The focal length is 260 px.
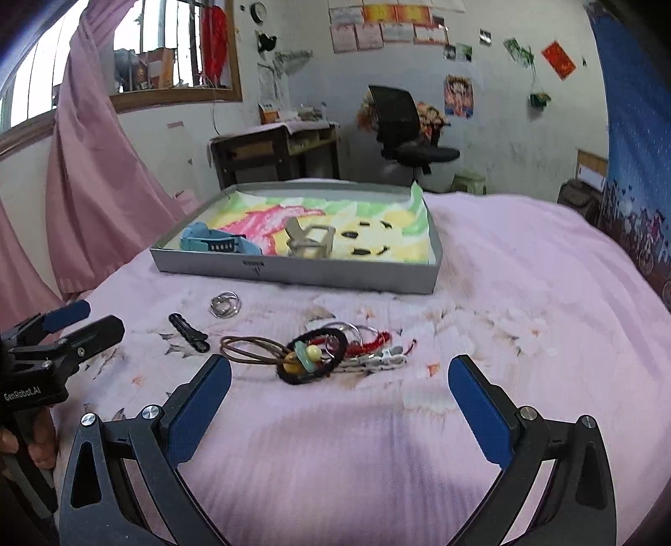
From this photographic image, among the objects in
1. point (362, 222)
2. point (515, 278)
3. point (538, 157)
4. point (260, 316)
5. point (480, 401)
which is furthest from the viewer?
point (538, 157)

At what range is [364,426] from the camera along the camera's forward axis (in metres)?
0.13

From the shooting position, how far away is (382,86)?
1.45 meters

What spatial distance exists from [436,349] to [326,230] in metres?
0.18

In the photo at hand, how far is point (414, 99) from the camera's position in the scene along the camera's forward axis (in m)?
1.62

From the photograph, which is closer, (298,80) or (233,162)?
(233,162)

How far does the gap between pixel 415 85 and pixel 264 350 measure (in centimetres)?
223.0

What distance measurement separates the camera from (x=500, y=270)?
26.0cm

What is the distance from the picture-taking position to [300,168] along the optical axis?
2.02 m

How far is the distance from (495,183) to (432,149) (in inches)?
31.17

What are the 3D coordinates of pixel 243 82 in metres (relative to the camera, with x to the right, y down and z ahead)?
(-0.569, -1.212, 1.132)

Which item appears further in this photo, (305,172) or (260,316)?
(305,172)

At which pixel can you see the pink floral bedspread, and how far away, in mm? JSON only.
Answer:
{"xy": [524, 336], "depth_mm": 175}

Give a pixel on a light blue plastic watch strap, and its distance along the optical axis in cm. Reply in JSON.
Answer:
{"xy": [218, 243], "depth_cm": 28.2}

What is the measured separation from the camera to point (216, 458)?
0.336 feet

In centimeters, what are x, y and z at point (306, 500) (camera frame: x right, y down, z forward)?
(-1.4, 9.8, 8.5)

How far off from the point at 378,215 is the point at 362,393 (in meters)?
0.30

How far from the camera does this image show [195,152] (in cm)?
90.4

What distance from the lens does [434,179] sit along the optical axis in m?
1.97
